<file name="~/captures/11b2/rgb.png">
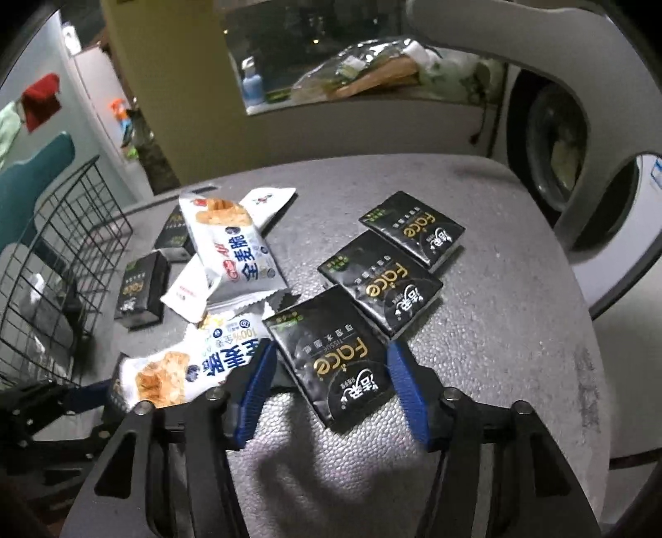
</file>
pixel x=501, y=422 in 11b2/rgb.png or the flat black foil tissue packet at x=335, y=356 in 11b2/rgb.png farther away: the flat black foil tissue packet at x=335, y=356 in 11b2/rgb.png
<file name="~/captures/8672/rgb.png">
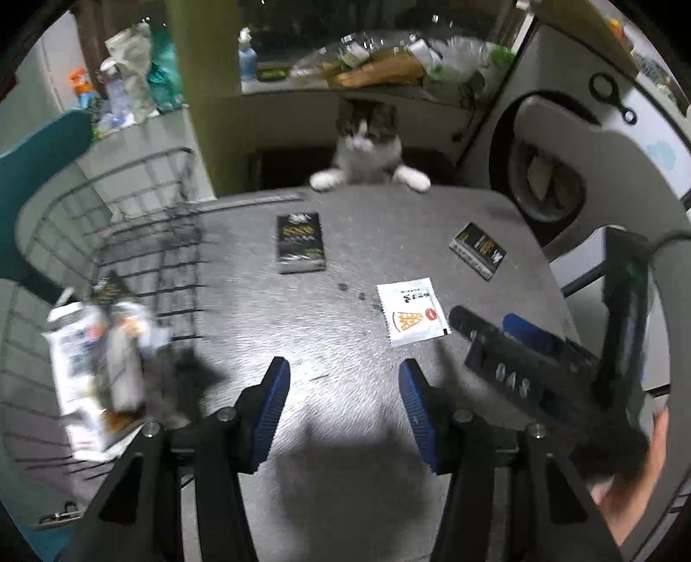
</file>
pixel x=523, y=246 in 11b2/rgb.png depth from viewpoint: 6.5 in
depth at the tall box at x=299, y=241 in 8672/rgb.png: 9.8 in
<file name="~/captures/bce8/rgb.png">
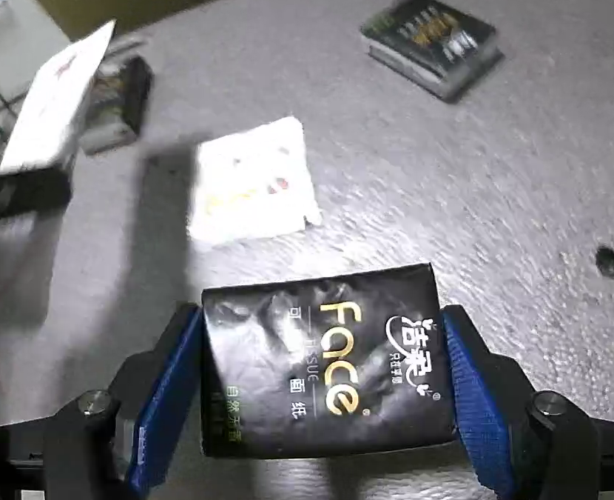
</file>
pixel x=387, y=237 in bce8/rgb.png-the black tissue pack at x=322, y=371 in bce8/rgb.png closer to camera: the black tissue pack at x=322, y=371 in bce8/rgb.png
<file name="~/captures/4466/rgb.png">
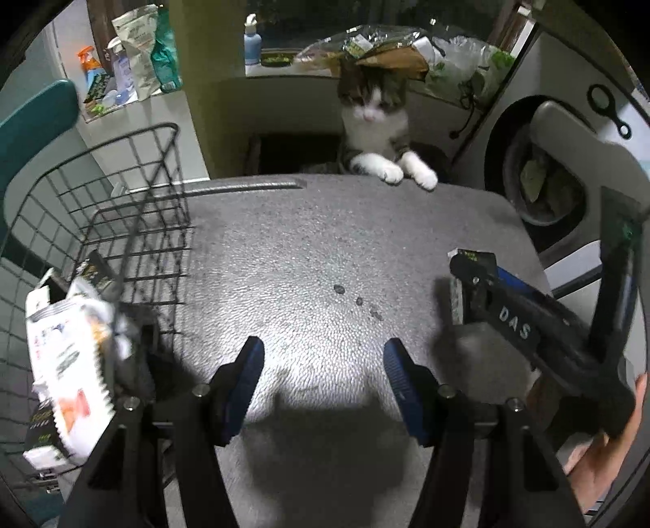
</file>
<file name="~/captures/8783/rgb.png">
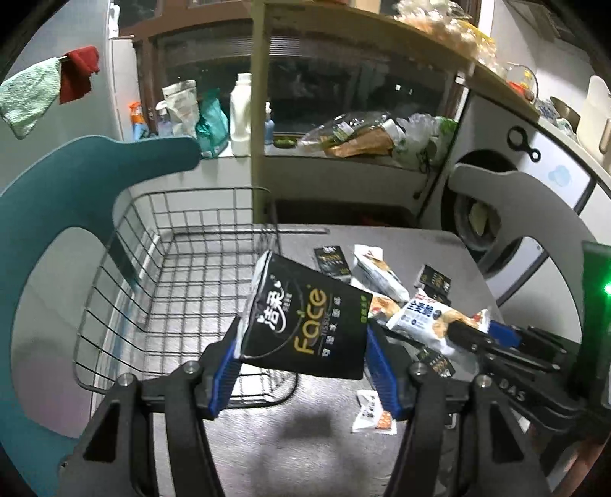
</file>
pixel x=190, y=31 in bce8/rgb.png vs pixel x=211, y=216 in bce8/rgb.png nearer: pixel x=211, y=216 in bce8/rgb.png
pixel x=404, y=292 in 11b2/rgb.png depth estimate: 5.4 in
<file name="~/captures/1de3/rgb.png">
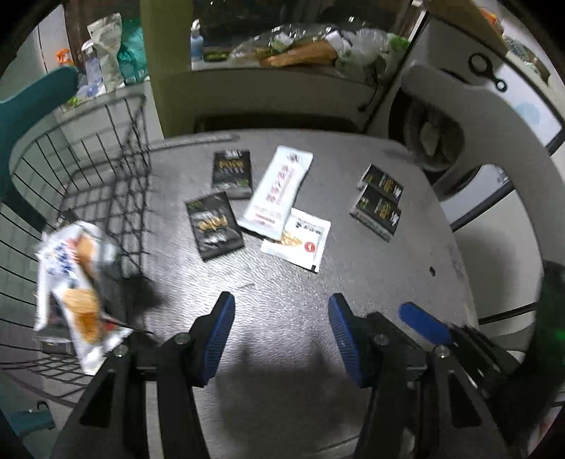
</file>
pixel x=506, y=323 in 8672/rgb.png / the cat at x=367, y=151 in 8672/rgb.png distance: 11.3 in
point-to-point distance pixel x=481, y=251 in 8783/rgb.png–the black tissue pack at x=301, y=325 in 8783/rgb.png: 33.5 in
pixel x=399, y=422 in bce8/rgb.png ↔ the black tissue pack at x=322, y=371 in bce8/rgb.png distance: 0.9 in
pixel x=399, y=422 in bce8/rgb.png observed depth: 3.9 in
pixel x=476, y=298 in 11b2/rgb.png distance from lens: 5.8 in
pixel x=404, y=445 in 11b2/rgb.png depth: 4.3 in
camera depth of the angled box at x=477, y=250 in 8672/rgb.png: 10.7 in
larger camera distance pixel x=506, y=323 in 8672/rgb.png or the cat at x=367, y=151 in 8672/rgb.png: the cat at x=367, y=151 in 8672/rgb.png
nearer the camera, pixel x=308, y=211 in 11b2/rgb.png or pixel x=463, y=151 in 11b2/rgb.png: pixel x=308, y=211 in 11b2/rgb.png
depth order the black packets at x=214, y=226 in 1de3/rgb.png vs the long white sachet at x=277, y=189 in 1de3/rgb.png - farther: the long white sachet
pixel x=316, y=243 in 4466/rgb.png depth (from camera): 9.3 in
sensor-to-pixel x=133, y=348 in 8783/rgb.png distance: 9.8 in
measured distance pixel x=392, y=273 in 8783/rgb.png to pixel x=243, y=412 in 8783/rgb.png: 11.1 in
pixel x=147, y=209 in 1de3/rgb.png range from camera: 8.9 in
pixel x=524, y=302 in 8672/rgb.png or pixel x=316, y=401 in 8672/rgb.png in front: pixel x=316, y=401 in 8672/rgb.png
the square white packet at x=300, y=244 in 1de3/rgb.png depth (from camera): 9.2 in
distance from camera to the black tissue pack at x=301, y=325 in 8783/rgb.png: 4.0 in
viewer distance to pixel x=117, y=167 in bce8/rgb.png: 10.6 in
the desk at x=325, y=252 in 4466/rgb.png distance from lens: 9.2 in
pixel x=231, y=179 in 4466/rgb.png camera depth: 9.9 in
